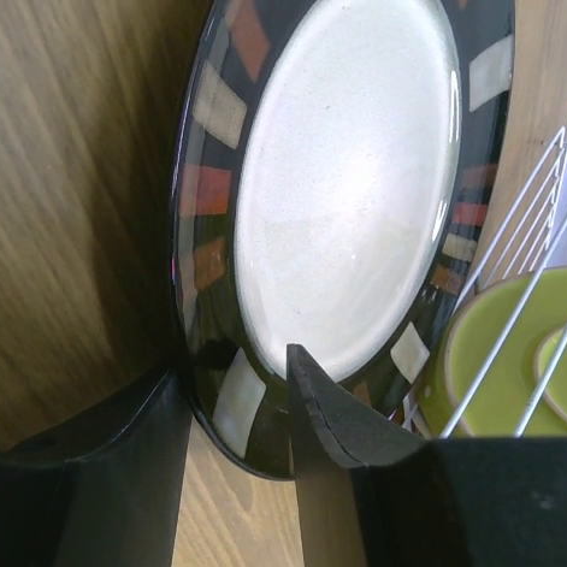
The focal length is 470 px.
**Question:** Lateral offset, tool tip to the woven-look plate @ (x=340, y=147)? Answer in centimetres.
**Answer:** 3.5 centimetres to the right, more or less.

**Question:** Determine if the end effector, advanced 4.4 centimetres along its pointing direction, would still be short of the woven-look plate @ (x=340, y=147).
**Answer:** yes

